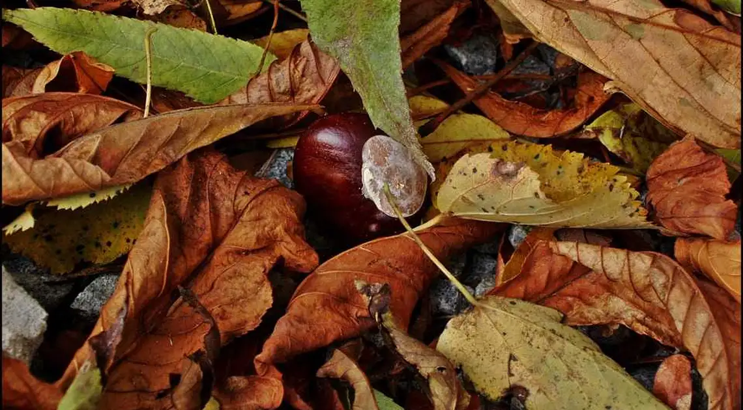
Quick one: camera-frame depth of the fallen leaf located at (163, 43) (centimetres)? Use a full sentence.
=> The z-distance from the camera to the fallen leaf located at (163, 43) is 27.5 cm.
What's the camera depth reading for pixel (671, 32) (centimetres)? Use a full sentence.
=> The camera is separated from pixel (671, 32) by 26.7 cm.
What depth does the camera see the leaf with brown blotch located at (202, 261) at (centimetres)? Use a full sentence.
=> The camera is separated from the leaf with brown blotch located at (202, 261) by 25.9 cm.
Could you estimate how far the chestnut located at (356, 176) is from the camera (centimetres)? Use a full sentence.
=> Along the camera's viewing axis, the chestnut located at (356, 176) is 26.8 cm out.
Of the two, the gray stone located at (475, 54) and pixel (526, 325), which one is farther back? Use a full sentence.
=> Of the two, the gray stone located at (475, 54) and pixel (526, 325), the farther is the gray stone located at (475, 54).
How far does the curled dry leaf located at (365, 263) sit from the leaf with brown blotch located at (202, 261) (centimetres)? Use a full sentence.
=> The distance of the leaf with brown blotch located at (202, 261) from the curled dry leaf located at (365, 263) is about 3.7 cm.
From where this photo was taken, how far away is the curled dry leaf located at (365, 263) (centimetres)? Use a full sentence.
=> From the viewpoint of this photo, the curled dry leaf located at (365, 263) is 26.2 cm away.
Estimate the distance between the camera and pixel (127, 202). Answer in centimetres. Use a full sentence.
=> Measured from the camera, pixel (127, 202) is 26.5 cm away.
